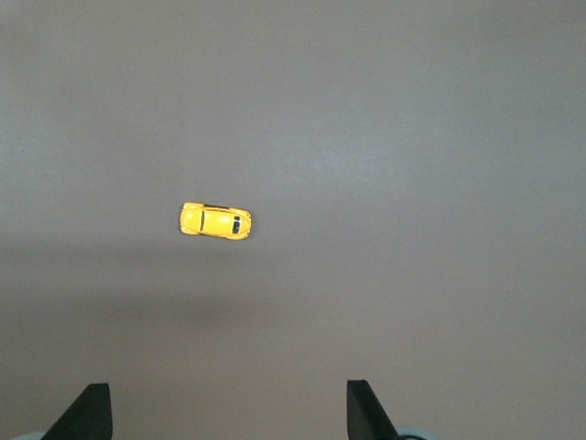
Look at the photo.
> Give the horizontal offset in the image from the fingertips to the yellow beetle car @ x=229, y=223. Give it in cm.
left by 2.5 cm
> How much up or down, in gripper terms, separates the jaws' aim from the yellow beetle car @ x=229, y=223? Give it in cm.
up by 3.6 cm
> How far must the jaws travel forward to reach the level of the yellow beetle car @ x=229, y=223? Give it in cm.
roughly 43.3 cm
